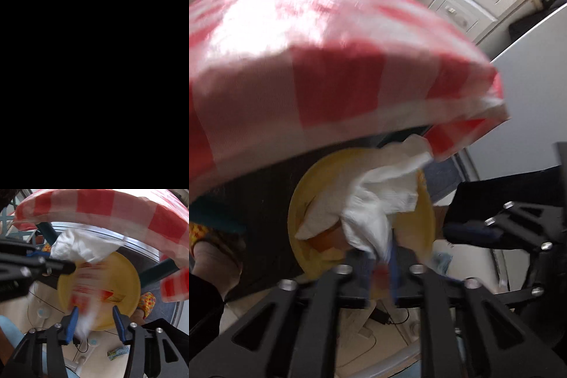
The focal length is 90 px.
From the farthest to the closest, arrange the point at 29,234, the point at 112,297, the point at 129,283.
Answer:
1. the point at 29,234
2. the point at 112,297
3. the point at 129,283

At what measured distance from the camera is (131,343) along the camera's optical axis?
63mm

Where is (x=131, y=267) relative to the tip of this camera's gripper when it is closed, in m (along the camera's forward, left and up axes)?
(0.093, -0.097, 0.084)

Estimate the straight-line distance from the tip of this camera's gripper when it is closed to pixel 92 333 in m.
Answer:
0.36

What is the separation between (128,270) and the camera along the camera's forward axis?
0.23 metres

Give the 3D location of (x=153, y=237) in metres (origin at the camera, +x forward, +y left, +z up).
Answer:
(0.089, -0.078, 0.062)

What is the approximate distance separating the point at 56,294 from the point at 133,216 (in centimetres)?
49.9

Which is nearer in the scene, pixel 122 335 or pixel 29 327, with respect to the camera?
pixel 122 335

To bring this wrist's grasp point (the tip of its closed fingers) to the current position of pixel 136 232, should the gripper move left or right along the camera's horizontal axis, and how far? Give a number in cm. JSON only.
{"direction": "right", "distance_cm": 5.3}

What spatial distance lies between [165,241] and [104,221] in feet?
0.29

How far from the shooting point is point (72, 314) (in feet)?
0.33

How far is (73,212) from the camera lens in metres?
0.10

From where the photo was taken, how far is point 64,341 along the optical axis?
0.206ft

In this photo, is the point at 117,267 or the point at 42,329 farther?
the point at 42,329

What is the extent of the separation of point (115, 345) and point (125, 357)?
122 mm

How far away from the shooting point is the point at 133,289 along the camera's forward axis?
9.13 inches

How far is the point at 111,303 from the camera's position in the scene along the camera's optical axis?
34.0cm

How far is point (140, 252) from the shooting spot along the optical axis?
48.1 centimetres

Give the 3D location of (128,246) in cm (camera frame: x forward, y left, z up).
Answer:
(48.9, -21.1, 23.3)

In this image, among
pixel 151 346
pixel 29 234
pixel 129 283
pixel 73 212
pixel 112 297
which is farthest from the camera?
pixel 29 234

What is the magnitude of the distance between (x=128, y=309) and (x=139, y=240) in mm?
182

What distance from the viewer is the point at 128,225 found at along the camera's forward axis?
93 mm

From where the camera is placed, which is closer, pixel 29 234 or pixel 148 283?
pixel 148 283

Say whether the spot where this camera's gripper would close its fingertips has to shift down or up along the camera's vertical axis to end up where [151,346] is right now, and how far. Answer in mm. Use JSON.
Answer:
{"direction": "down", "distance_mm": 18}

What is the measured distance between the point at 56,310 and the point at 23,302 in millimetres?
276

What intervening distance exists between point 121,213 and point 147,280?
0.30 m

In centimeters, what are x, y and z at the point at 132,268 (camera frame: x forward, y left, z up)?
(22.1, -10.0, 4.0)
